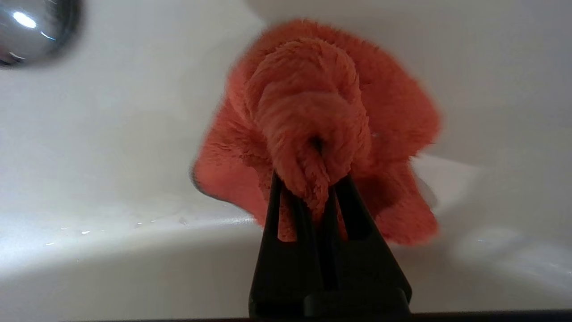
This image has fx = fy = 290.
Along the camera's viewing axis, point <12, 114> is 0.15 m out.
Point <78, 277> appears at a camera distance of 0.21 m.
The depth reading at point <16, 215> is 0.18 m.
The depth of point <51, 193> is 0.18 m.
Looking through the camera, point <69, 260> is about 0.20 m away.
